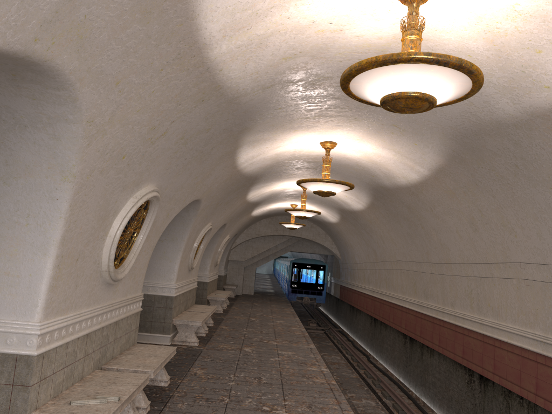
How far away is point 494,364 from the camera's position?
25.0ft

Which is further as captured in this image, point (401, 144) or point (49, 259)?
point (401, 144)

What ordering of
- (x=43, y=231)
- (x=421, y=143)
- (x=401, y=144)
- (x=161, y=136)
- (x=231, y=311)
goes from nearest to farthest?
(x=43, y=231) < (x=161, y=136) < (x=421, y=143) < (x=401, y=144) < (x=231, y=311)

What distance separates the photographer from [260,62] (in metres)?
4.50

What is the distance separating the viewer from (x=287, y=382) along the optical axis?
7.56 meters

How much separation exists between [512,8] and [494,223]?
4192 millimetres

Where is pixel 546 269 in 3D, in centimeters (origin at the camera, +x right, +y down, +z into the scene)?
(351, 81, 620)

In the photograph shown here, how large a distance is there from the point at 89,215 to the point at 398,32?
3.23m

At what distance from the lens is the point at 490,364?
7747 millimetres

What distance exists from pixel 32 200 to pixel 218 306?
12488mm

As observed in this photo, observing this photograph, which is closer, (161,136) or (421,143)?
(161,136)

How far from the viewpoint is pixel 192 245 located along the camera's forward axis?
10.8 meters

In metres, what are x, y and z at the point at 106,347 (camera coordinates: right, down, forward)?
(-2.01, 1.67, 5.68)

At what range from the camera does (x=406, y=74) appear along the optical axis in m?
3.17

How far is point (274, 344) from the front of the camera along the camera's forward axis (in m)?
10.8

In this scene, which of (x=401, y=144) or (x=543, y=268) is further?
(x=401, y=144)

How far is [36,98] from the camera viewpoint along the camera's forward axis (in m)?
3.08

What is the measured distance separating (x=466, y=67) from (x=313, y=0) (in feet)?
4.23

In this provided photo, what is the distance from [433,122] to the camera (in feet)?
20.2

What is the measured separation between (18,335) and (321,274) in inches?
932

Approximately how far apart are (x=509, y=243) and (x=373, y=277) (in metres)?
9.55

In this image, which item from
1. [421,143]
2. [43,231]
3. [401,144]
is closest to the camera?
[43,231]

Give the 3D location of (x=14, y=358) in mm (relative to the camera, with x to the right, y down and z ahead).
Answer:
(-2108, 1218, 3850)
